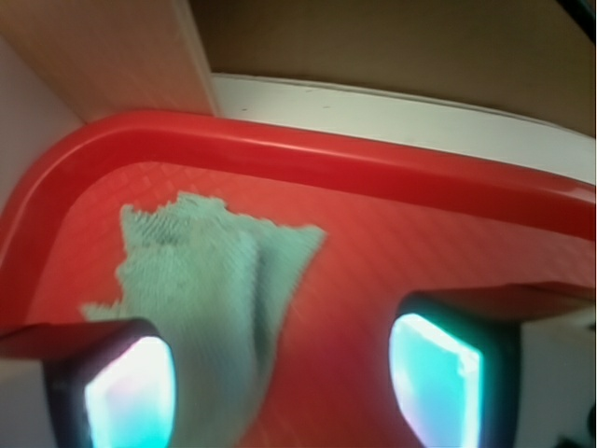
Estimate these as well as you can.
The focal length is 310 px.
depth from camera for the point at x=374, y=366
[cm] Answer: 11.7 centimetres or so.
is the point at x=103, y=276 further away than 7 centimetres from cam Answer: yes
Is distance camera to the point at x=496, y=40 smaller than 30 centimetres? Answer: yes
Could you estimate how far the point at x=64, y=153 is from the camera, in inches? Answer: I'd say 5.2 inches.
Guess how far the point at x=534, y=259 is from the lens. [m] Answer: The camera is 0.127 metres from the point at x=534, y=259.
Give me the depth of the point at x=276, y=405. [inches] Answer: Roughly 4.5 inches.
